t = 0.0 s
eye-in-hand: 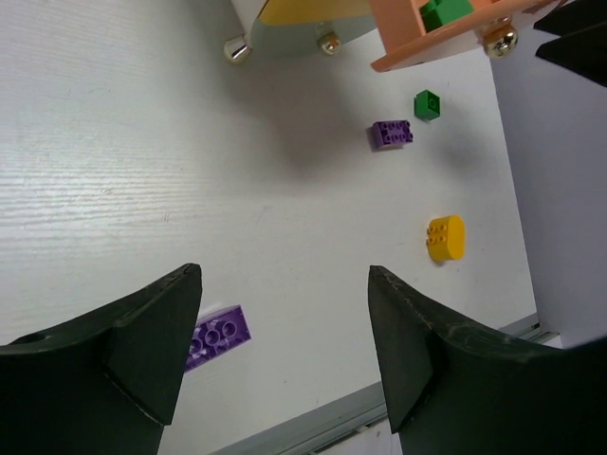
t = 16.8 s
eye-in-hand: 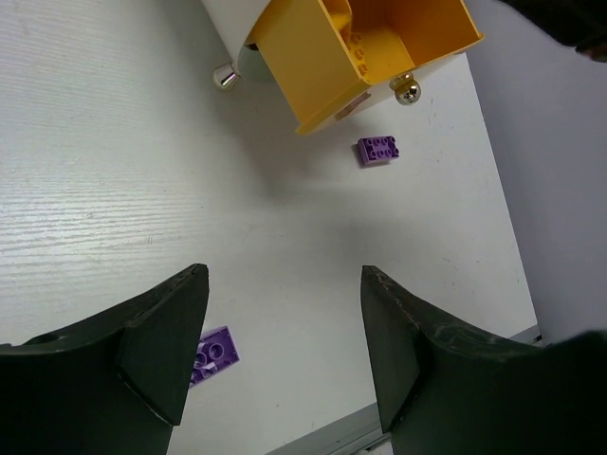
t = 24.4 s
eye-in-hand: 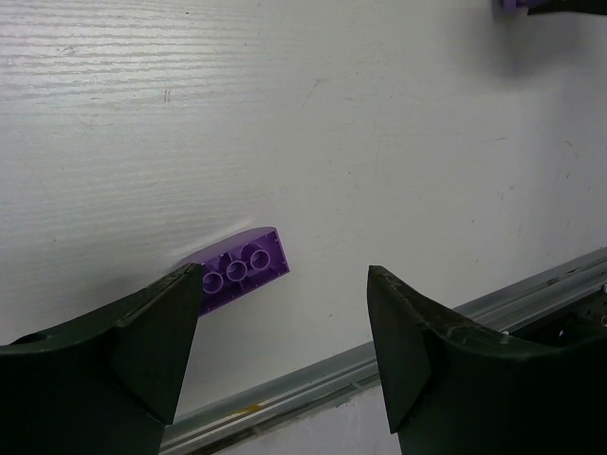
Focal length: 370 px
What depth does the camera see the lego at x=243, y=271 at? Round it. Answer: 23 cm
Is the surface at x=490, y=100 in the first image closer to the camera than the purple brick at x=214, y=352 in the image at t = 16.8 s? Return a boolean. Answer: false
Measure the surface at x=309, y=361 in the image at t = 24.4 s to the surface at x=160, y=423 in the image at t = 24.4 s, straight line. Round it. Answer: 19 cm
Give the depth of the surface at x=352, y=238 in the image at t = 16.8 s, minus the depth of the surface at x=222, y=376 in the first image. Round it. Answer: 12 cm
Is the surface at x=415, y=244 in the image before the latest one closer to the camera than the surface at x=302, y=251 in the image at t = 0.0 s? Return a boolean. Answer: false
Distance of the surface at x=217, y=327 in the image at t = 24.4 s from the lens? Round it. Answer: 25 cm
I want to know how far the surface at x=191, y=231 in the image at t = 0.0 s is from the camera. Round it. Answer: 33 cm
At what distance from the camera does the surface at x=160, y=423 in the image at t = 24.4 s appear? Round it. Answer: 11 cm
